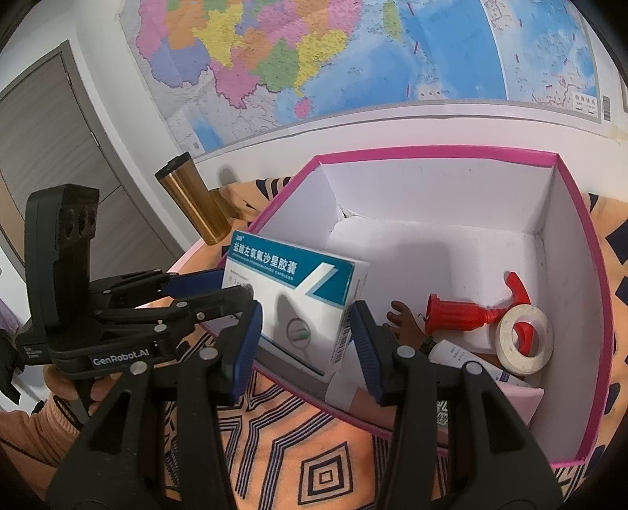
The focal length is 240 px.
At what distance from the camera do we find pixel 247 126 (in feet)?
1.334

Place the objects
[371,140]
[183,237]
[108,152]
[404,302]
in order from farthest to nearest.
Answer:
[183,237], [108,152], [371,140], [404,302]

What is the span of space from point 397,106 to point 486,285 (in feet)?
0.714

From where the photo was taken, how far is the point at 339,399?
0.155 m

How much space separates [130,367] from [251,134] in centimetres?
43.9

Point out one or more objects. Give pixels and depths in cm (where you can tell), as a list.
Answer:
- gold tumbler (196, 204): 43.8 cm
- tape roll (524, 343)
- pink box (581, 275)
- white tube (463, 357): 12.9 cm

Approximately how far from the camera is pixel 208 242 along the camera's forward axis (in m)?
0.487

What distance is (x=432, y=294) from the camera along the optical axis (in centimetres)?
18.0

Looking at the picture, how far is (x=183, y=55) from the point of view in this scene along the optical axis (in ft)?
1.108

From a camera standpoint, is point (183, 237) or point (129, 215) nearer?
point (129, 215)

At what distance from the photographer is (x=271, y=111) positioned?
0.348 m

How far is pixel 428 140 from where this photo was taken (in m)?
0.242

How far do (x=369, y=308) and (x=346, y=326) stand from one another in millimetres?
121

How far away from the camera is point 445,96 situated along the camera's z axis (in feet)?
0.623

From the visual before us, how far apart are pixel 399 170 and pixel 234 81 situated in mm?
318

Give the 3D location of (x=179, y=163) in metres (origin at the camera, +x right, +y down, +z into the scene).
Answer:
(-0.233, -0.153, 0.388)

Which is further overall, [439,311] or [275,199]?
[275,199]

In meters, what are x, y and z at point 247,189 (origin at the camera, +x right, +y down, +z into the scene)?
(-0.119, -0.118, 0.482)
